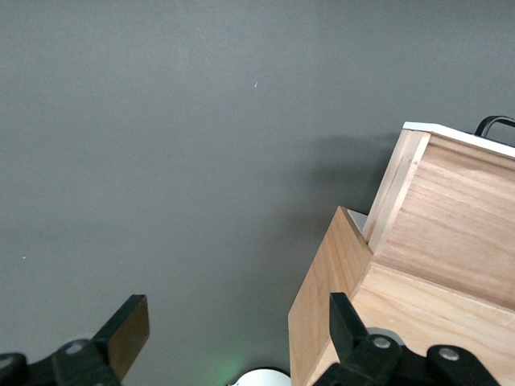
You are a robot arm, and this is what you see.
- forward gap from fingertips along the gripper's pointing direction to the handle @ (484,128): 0.218 meters.
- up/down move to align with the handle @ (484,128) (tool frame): Up 0.125 meters.
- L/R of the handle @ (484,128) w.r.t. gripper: Right.
